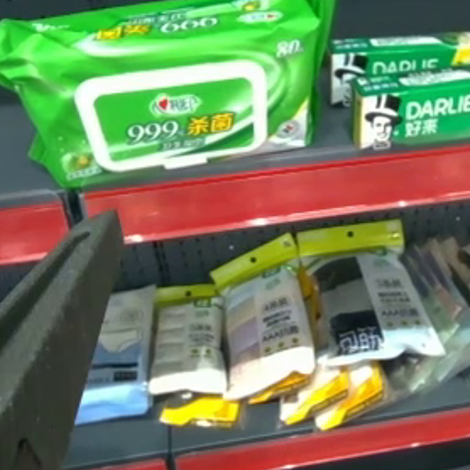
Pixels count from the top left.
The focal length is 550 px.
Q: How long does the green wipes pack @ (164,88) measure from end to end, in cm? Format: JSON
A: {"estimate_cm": 18.9}
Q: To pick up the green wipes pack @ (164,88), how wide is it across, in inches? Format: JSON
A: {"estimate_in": 4.3}
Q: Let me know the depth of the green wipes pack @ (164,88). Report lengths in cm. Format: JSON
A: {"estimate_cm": 34.9}
